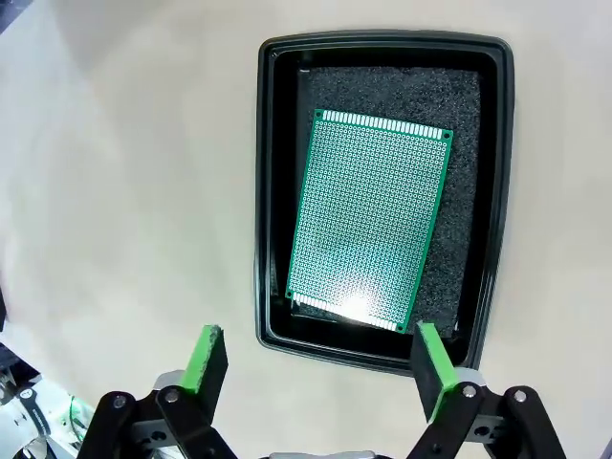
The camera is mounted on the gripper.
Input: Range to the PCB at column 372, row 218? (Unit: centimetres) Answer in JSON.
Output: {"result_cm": 19.6}
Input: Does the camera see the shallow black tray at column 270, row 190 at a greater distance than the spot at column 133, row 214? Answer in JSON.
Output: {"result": false}
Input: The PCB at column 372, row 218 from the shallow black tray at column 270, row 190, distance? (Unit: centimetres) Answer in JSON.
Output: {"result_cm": 6.1}
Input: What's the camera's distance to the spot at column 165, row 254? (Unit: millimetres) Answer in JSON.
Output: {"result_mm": 267}
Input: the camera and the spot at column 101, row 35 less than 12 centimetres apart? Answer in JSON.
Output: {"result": false}
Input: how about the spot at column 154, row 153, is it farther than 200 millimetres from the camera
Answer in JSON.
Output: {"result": true}
